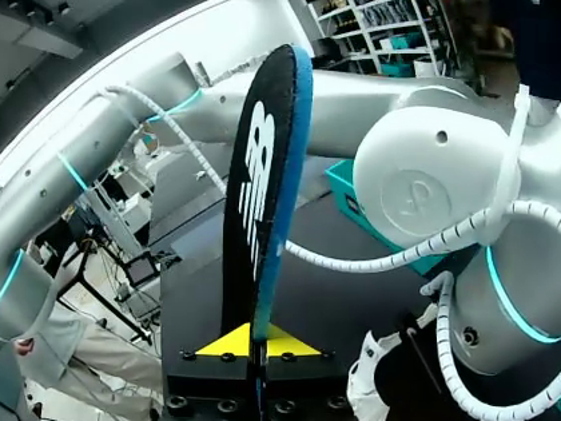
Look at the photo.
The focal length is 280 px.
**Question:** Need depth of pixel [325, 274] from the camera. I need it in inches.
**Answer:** 26.4

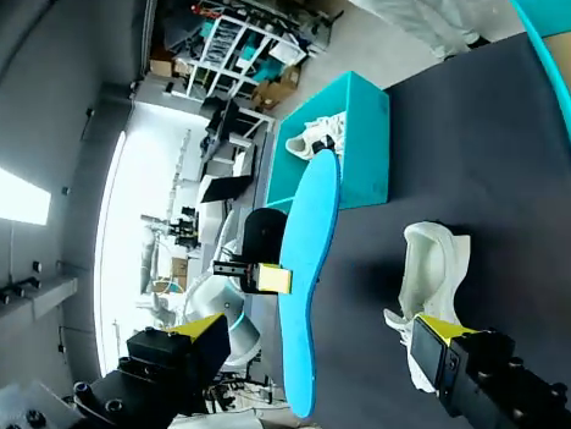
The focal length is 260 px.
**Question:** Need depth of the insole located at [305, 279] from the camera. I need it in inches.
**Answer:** 8.0

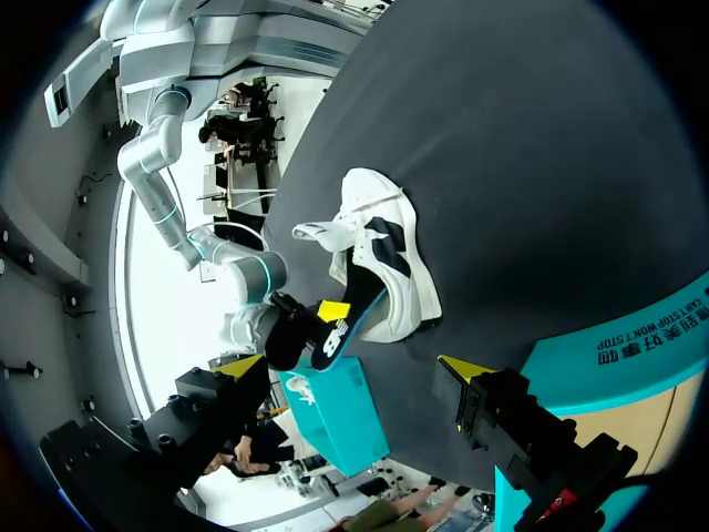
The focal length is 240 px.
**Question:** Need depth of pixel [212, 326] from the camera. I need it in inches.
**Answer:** 104.7

